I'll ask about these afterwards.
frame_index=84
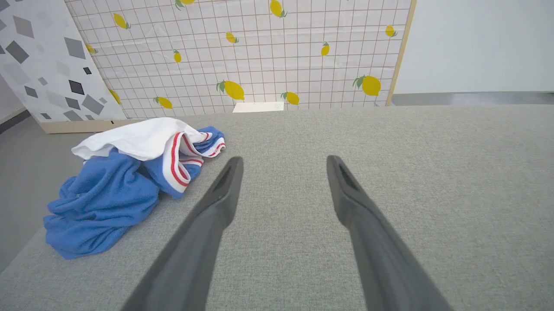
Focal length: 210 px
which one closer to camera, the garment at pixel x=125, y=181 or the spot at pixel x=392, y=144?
garment at pixel x=125, y=181

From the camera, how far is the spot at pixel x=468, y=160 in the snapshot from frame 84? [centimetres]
27.5

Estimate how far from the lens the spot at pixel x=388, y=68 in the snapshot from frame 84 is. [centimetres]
83.3

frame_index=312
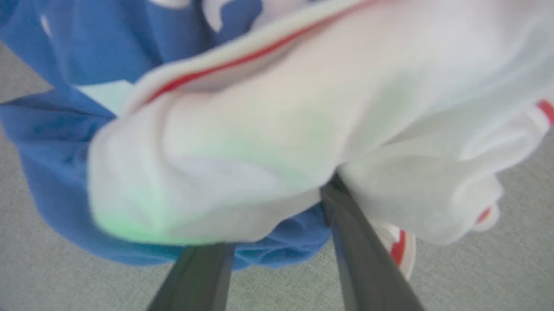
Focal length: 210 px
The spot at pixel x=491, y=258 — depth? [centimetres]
10.5

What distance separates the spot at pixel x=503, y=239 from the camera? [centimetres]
10.3

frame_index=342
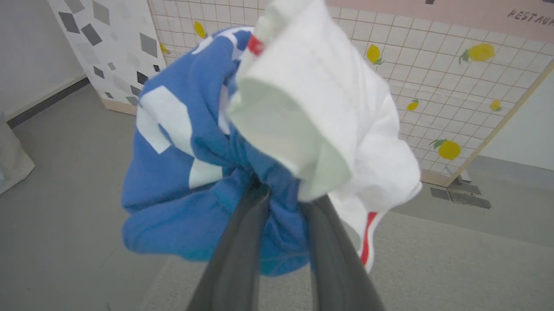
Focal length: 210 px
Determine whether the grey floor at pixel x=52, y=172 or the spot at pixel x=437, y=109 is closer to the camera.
spot at pixel x=437, y=109

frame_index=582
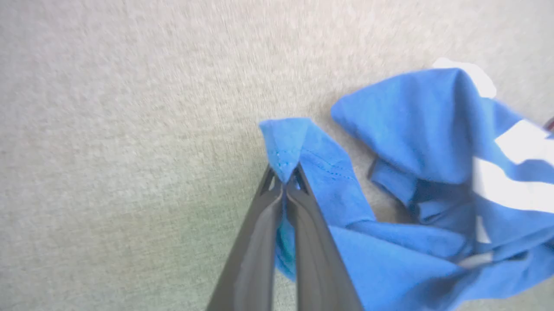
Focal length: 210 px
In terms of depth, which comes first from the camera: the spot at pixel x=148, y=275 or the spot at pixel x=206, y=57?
spot at pixel x=148, y=275

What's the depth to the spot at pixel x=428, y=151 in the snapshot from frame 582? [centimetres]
11.8

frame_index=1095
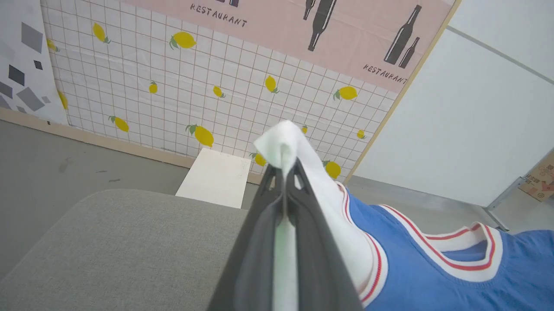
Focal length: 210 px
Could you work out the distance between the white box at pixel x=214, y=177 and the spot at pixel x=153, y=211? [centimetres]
40.3

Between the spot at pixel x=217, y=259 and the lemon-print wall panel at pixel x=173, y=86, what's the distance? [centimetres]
64.0

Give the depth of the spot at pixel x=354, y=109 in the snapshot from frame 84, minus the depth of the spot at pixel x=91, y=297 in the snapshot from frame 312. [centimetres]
29.7

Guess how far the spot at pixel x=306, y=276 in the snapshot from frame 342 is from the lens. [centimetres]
32.4

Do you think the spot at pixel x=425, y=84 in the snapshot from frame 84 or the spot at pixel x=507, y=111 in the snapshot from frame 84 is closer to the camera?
spot at pixel x=507, y=111 in the snapshot from frame 84

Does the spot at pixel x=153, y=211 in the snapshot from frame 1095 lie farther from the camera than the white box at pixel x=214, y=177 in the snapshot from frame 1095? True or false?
false

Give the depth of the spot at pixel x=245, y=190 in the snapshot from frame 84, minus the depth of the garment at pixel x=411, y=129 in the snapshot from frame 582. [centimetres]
13.9

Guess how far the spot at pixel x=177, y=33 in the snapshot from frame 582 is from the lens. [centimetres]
13.9

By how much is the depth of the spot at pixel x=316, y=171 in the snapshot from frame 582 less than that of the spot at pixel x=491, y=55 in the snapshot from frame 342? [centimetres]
42.4

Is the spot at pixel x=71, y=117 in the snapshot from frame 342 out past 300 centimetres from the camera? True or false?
false

